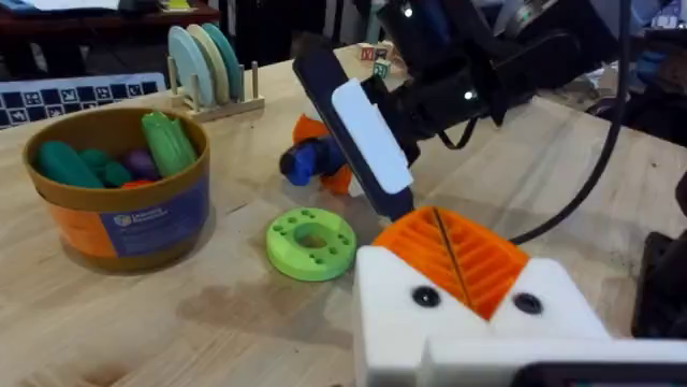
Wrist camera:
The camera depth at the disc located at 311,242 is 399 mm.
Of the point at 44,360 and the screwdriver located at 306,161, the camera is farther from the screwdriver located at 306,161.
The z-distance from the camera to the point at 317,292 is 354 mm.
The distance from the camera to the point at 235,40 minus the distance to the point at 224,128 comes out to 2098 mm.
